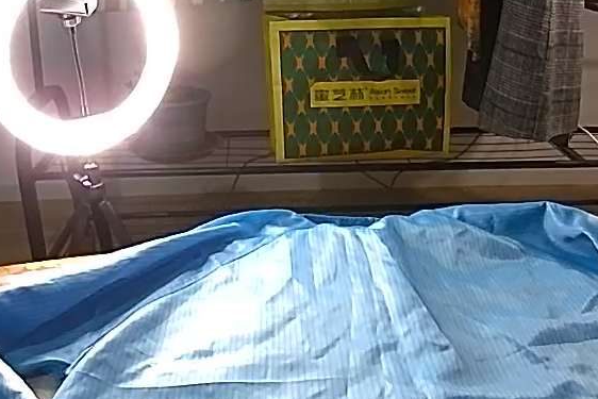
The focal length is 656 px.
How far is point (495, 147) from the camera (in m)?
1.255
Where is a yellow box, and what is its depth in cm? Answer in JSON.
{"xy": [359, 84], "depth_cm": 112.0}
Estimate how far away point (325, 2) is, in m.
1.187
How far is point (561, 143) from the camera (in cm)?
124.1
